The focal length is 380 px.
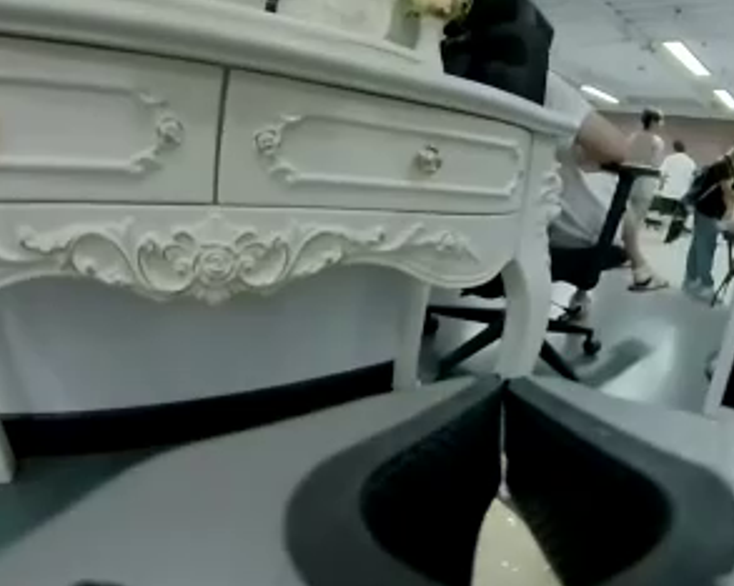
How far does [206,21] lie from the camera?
0.273 metres

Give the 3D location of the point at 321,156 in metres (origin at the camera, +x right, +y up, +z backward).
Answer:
(-0.050, 0.133, -0.375)

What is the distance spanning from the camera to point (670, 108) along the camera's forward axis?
3.778 meters

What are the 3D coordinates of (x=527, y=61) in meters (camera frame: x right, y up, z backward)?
(0.320, 0.498, -0.658)

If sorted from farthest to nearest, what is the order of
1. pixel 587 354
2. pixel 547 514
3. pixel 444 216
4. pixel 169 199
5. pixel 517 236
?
pixel 587 354
pixel 517 236
pixel 444 216
pixel 169 199
pixel 547 514

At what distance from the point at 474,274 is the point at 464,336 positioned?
986mm

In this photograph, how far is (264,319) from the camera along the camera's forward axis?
898 mm

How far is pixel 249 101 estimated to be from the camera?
33.0 cm

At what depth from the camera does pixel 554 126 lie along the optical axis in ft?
1.520

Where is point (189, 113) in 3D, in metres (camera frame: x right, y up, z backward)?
(-0.164, 0.144, -0.316)

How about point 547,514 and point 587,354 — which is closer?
point 547,514

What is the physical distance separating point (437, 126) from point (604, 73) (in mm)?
5408

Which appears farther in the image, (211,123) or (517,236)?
(517,236)

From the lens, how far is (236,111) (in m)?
0.331

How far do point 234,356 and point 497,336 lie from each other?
775mm

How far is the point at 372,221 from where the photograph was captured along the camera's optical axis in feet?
1.382

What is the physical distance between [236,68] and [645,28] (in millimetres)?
5101

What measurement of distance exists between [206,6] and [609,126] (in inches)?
36.19

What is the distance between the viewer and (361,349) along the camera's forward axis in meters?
1.046

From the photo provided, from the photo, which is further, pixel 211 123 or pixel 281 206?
pixel 281 206

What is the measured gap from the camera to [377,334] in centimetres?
104.8

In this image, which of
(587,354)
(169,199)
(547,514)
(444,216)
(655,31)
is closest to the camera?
(547,514)

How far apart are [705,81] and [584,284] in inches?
200.95
